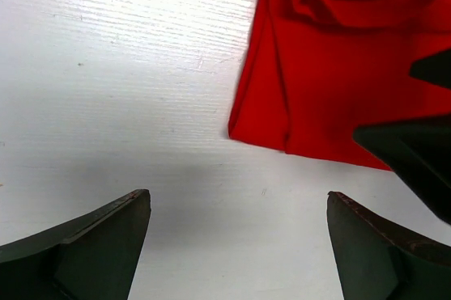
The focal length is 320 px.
Robot, how far forward along the gripper's pointing direction is the red cloth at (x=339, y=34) from your fingertips? approx. 16 cm
Estimate the left/right move needed to align the gripper with the red cloth. right 8 cm
